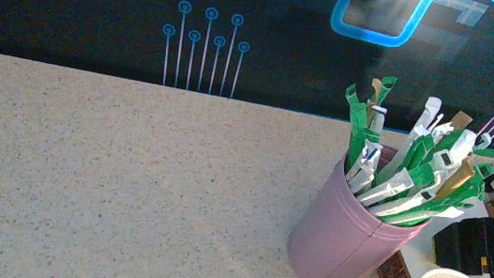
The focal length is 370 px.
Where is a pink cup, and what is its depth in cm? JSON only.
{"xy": [340, 242], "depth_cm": 35.6}
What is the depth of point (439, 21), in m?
0.542
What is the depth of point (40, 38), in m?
0.516
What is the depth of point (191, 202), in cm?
45.5
